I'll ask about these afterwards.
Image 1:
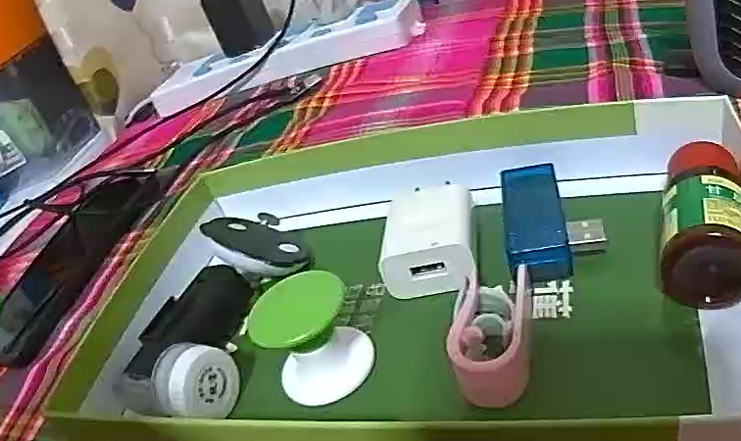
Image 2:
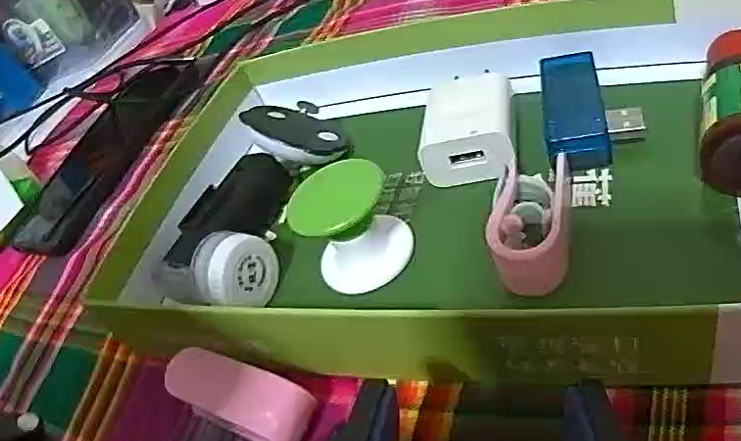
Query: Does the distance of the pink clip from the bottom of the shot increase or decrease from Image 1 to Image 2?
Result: increase
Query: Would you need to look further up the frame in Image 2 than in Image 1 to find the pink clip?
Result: yes
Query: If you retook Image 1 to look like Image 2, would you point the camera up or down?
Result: down
